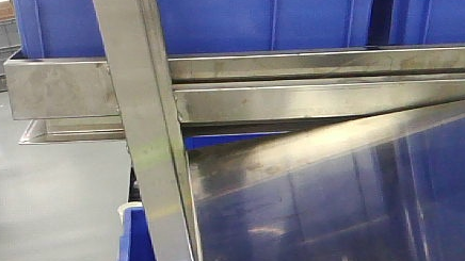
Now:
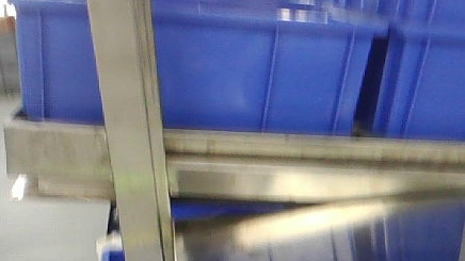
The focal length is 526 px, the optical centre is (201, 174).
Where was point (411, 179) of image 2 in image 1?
[433, 86]
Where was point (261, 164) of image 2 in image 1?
[273, 84]
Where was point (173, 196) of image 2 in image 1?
[184, 127]
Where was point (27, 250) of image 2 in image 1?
[54, 228]
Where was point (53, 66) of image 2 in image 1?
[49, 4]
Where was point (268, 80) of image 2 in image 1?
out of view
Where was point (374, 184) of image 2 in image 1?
[395, 95]
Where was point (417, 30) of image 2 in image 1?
out of view
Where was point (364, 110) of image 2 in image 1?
[378, 24]
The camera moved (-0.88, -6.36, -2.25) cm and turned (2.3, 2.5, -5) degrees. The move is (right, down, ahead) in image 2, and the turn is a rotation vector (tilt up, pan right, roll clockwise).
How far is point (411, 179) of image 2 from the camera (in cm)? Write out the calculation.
In image 1: (433, 86)
Lens distortion: small
Without the rotation = (433, 86) rotated by (-2.3, -2.5, 5) degrees = (411, 128)
Parallax in y = 128 - 179 = -51 px
Pixels from centre = 128 - 174 = -46 px
Depth = (focal length · move down - pixels from centre · move ahead) / parallax = (526 · (-6.36) - (-46) · (-2.25)) / (-51) = (-3345.36 - 103.5) / (-51) = -3448.86 / (-51) = 67.6 cm
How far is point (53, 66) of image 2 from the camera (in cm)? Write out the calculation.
In image 1: (49, 4)
Lens distortion: small
Without the rotation = (49, 4) rotated by (-2.3, -2.5, 5) degrees = (41, 11)
Parallax in y = 11 - 66 = -55 px
Pixels from centre = 11 - 174 = -163 px
Depth = (focal length · move down - pixels from centre · move ahead) / parallax = (526 · (-6.36) - (-163) · (-2.25)) / (-55) = (-3345.36 - 366.75) / (-55) = -3712.11 / (-55) = 67.5 cm
